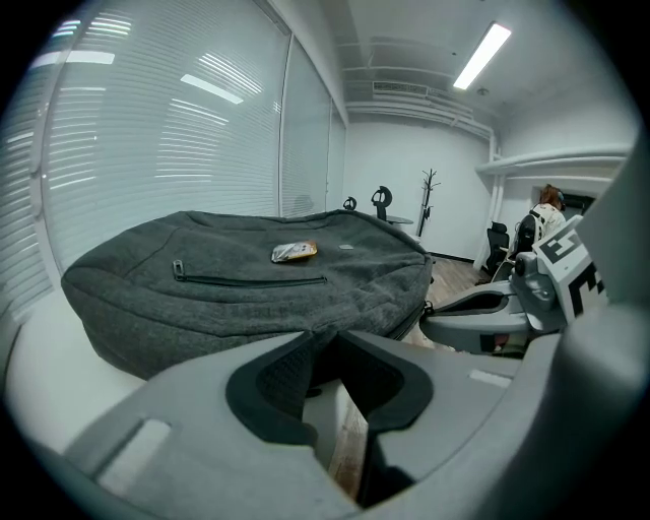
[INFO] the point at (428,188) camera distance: 2.48 meters
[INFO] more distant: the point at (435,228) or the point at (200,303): The point at (435,228)
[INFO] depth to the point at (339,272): 0.20 meters
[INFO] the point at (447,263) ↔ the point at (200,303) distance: 3.53 meters
